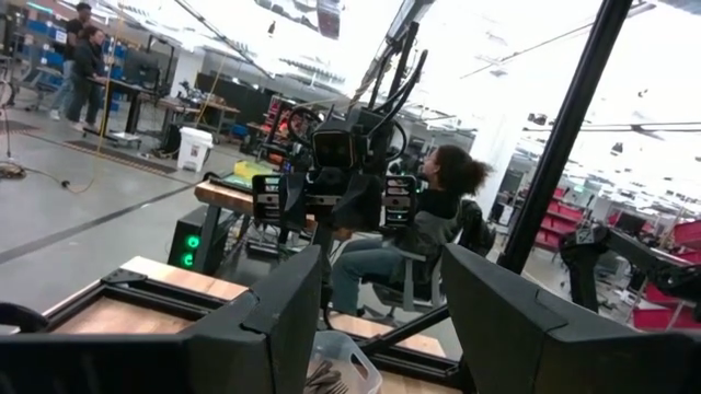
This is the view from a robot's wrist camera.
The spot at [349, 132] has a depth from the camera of 0.38 m.
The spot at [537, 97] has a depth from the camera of 4.40 m.
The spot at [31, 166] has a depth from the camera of 3.67 m.
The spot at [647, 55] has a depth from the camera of 3.25 m.
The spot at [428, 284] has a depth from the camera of 1.87 m.
